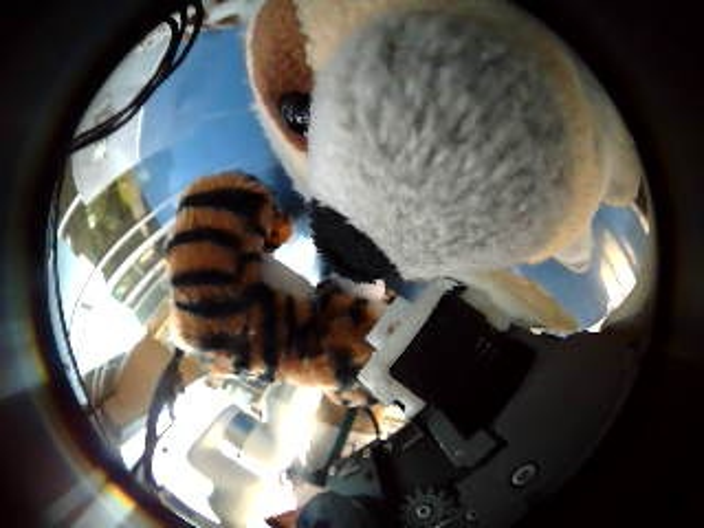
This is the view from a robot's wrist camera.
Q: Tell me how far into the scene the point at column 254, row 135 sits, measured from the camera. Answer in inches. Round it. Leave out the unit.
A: 3
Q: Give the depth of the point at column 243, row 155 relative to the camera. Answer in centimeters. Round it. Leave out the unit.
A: 8
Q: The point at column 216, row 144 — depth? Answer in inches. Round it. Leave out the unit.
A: 3
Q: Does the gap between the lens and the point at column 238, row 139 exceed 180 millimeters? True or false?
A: False
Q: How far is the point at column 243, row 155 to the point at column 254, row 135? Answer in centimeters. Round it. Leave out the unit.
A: 2
